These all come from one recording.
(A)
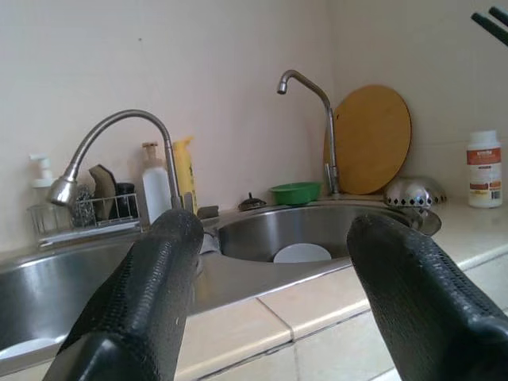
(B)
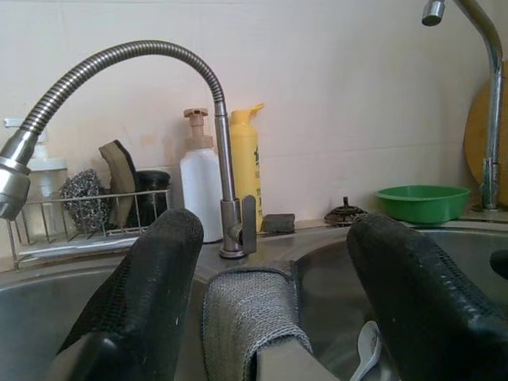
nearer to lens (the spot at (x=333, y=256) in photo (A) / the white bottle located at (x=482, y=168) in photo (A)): white bottle located at (x=482, y=168) in photo (A)
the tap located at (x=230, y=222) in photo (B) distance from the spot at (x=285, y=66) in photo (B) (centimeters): 28.6
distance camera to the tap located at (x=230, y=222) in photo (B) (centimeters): 41.5
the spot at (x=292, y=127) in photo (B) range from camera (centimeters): 54.8
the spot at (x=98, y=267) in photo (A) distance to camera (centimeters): 64.3
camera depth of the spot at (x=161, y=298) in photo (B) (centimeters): 6.4
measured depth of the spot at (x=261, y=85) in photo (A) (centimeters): 89.4
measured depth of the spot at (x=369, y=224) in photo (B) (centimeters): 9.1
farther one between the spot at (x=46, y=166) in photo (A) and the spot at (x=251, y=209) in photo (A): spot at (x=251, y=209) in photo (A)
